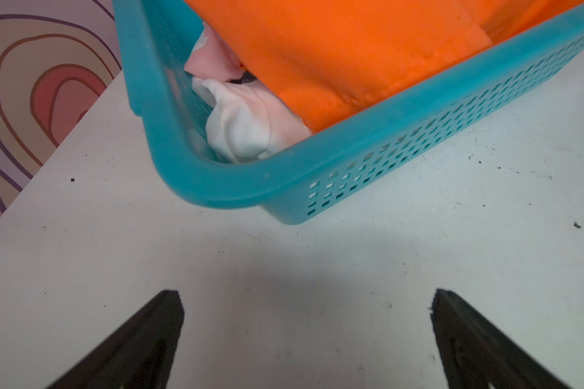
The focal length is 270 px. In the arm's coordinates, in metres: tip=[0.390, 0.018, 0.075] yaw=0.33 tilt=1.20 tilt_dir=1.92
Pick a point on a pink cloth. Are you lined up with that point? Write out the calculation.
Pink cloth: at (210, 59)
Spot straight below the gripper: (312, 343)
Error right in the picture ≈ -0.070 m
Error up in the picture ≈ 0.160 m
Picture right, in the arm's axes = (cos(yaw), sin(yaw)) = (cos(0.33), sin(0.33)) = (0.946, 0.324)
Picture up, in the arm's axes = (-sin(yaw), cos(yaw)) = (-0.324, 0.946)
Move = error right · picture right + error up · picture up = -0.070 · (0.946, 0.324) + 0.160 · (-0.324, 0.946) = (-0.118, 0.129) m
Goal = tip + move = (0.390, 0.018) + (-0.118, 0.129) = (0.272, 0.147) m
Length of the move = √((-0.118)² + 0.129²) = 0.175 m
Lined up (within 0.02 m)? 0.175 ≥ 0.02, so no
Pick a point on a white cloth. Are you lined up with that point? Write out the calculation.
White cloth: at (248, 127)
Spot straight below the gripper: (312, 343)
Error right in the picture ≈ -0.027 m
Error up in the picture ≈ 0.076 m
Picture right, in the arm's axes = (cos(yaw), sin(yaw)) = (cos(0.33), sin(0.33)) = (0.946, 0.324)
Picture up, in the arm's axes = (-sin(yaw), cos(yaw)) = (-0.324, 0.946)
Move = error right · picture right + error up · picture up = -0.027 · (0.946, 0.324) + 0.076 · (-0.324, 0.946) = (-0.050, 0.063) m
Goal = tip + move = (0.390, 0.018) + (-0.050, 0.063) = (0.340, 0.081) m
Length of the move = √((-0.050)² + 0.063²) = 0.080 m
Lined up (within 0.02 m)? 0.080 ≥ 0.02, so no
